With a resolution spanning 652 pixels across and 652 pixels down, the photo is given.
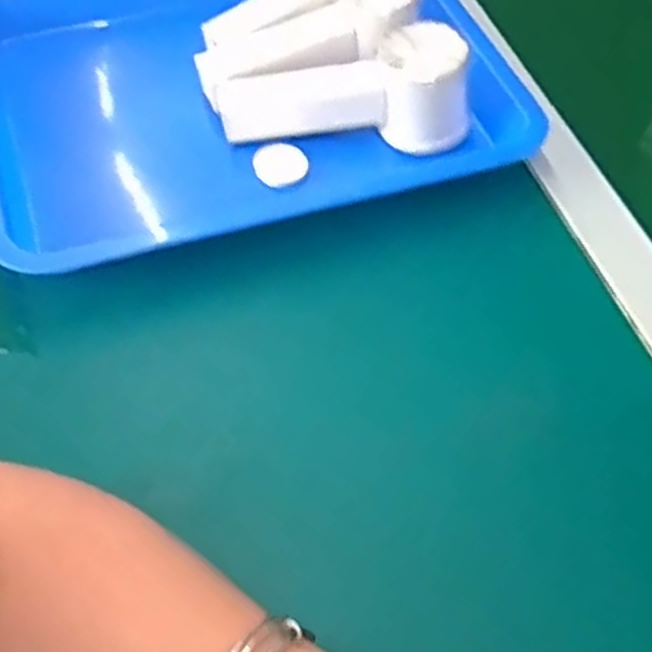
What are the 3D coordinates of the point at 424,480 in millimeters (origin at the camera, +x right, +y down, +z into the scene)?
(53, 83, 462)

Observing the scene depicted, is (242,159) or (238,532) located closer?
(238,532)

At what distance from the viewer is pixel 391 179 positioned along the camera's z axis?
51.2 centimetres

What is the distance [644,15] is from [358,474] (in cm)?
60.0

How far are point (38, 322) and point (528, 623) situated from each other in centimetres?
29.7

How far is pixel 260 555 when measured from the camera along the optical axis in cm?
45.2

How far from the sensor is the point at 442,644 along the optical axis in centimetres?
44.1

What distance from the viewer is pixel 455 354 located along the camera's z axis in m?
0.474

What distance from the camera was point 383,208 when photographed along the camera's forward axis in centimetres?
50.2

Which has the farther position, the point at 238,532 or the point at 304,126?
the point at 304,126

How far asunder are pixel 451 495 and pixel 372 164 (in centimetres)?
20.1

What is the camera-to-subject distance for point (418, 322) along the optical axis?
0.481 m

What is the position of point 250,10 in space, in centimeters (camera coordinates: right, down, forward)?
(-5.0, -20.8, 55.5)

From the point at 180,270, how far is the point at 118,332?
1.91 inches

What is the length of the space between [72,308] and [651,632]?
1.099 feet

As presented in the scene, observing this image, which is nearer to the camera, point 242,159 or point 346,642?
point 346,642

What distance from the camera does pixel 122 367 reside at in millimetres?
459

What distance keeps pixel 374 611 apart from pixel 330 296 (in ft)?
0.557

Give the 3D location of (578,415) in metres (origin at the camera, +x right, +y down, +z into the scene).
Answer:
(0.133, 0.047, 0.455)

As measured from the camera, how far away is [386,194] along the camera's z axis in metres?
0.507

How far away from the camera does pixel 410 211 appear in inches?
19.86
